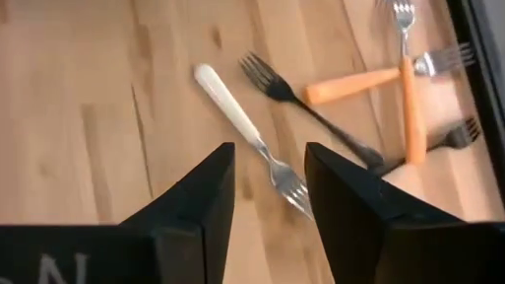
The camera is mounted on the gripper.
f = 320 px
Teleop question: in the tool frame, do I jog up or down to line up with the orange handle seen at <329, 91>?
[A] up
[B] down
[B] down
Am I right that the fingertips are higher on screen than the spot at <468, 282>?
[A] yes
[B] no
[A] yes
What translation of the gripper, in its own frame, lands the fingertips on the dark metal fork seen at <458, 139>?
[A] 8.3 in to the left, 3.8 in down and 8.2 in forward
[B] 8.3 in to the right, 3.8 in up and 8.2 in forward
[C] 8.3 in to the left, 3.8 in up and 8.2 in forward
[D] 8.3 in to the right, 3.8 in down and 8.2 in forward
[D] 8.3 in to the right, 3.8 in down and 8.2 in forward
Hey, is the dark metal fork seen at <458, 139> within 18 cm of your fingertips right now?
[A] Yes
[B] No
[B] No
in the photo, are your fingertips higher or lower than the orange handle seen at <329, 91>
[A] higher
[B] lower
[B] lower
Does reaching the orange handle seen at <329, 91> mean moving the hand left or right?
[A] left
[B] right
[B] right
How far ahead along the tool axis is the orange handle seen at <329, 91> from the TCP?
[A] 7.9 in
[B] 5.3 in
[A] 7.9 in
